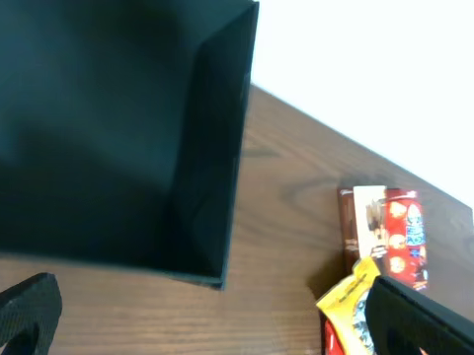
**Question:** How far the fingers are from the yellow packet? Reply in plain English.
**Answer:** From the fingertips, the distance to the yellow packet comes to 28.4 cm.

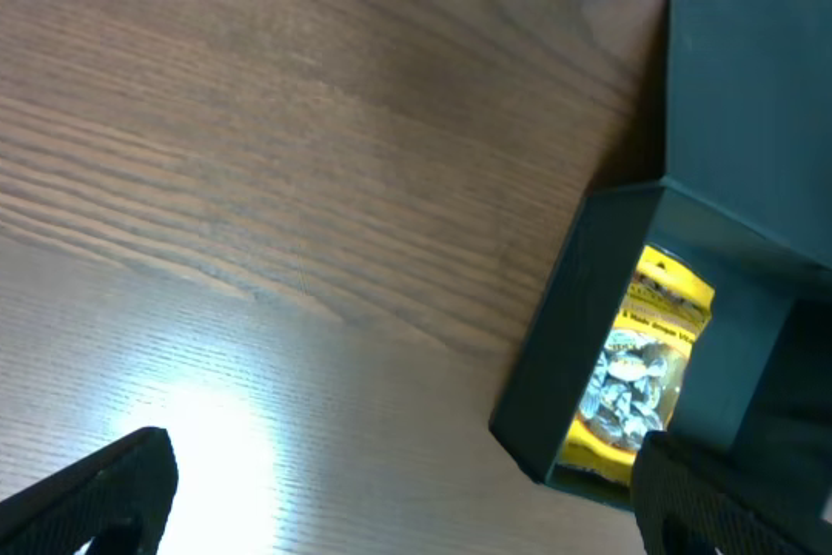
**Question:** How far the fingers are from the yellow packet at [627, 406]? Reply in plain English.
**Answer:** From the fingertips, the distance to the yellow packet comes to 27.9 cm.

